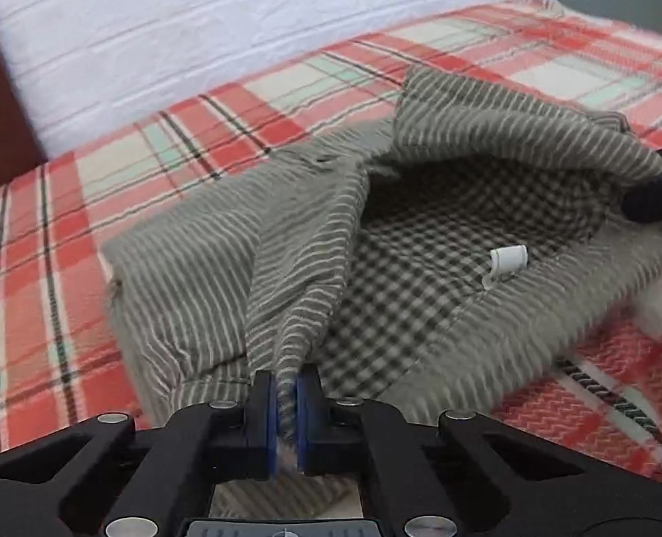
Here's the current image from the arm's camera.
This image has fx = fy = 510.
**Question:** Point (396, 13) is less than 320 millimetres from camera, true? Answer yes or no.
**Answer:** no

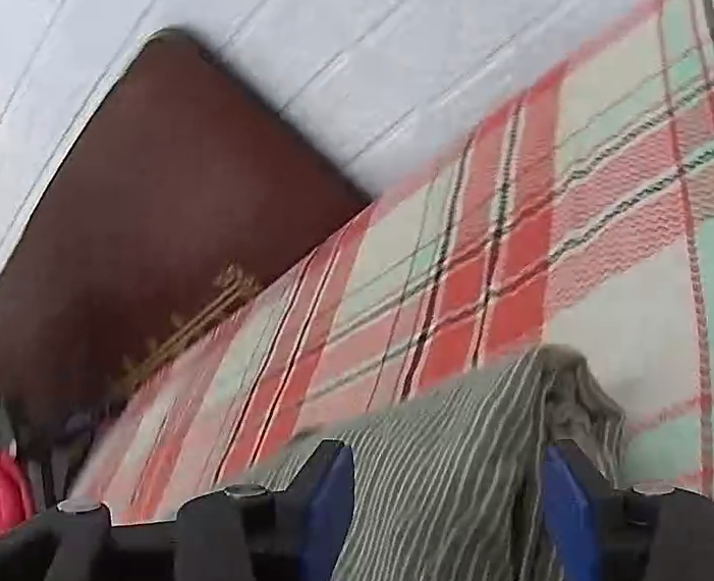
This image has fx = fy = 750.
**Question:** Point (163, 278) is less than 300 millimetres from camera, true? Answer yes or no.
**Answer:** no

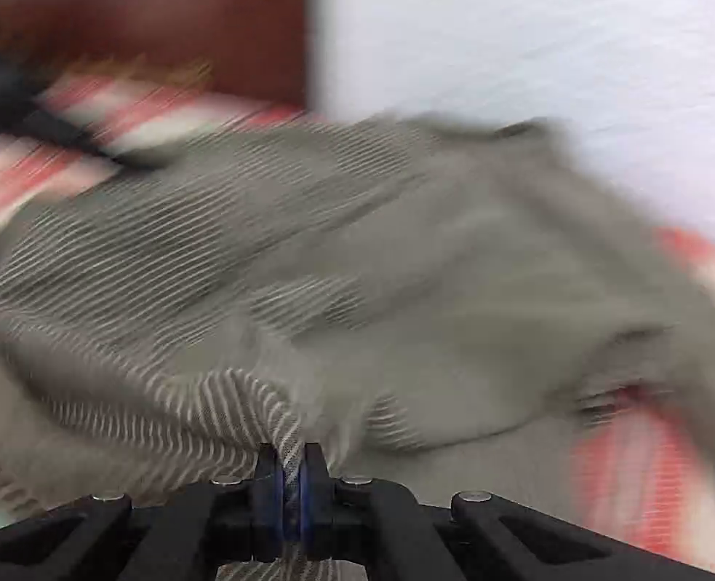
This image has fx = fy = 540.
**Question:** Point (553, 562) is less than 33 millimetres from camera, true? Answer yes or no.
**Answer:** no

